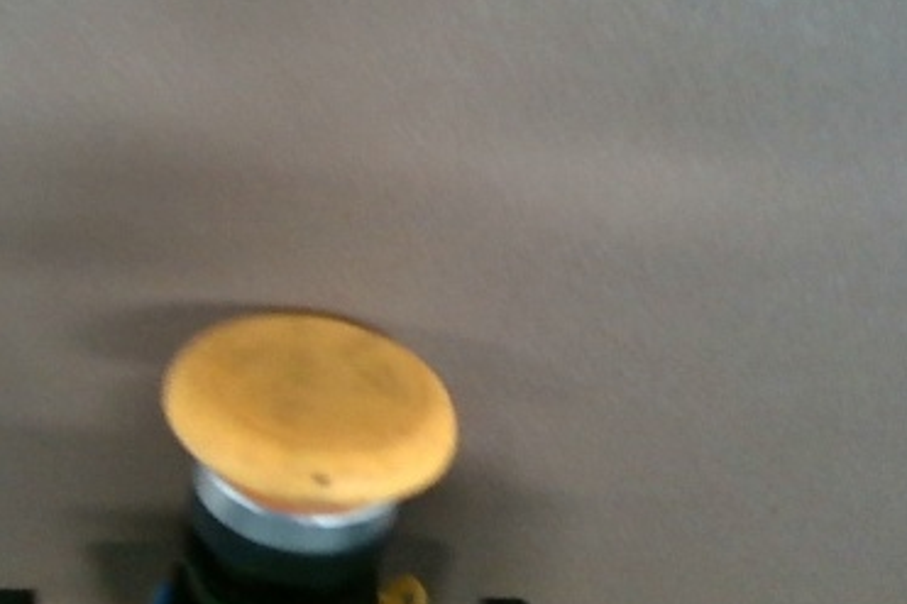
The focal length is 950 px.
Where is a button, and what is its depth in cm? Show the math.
Pixel: (309, 426)
Edge pixels: (162, 413), (455, 413)
Size in the image = 455 - 162 = 293 px
Actual size ~ 3.9 cm
Distance from the camera = focal length * actual size / size in the image = 950 * 3.9 / 293 = 12.6 cm
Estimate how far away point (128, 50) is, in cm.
12.5
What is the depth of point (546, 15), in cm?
12.1
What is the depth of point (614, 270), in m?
0.136
